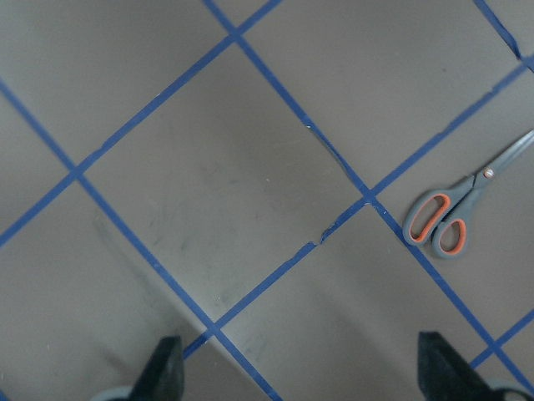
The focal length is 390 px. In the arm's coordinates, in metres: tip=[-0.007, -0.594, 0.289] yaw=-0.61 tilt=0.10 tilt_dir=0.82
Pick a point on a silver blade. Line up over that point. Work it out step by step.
Silver blade: at (499, 163)
Going straight down, the gripper lands at: (278, 251)
Offset right in the image ~ 0.259 m
Offset up in the image ~ 0.096 m
Image right, in the arm's axes = (cos(yaw), sin(yaw)) = (cos(-0.61), sin(-0.61)) = (0.820, -0.573)
Image up, in the arm's axes = (-sin(yaw), cos(yaw)) = (0.573, 0.820)
Move = offset right * image right + offset up * image up = 0.259 * (0.820, -0.573) + 0.096 * (0.573, 0.820) = (0.267, -0.070) m
Goal = tip + move = (-0.007, -0.594) + (0.267, -0.070) = (0.260, -0.664) m
Length of the move = sqrt(0.267**2 + (-0.070)**2) = 0.276 m
Lined up to begin with (within 0.02 m)? 0.276 >= 0.02, so no
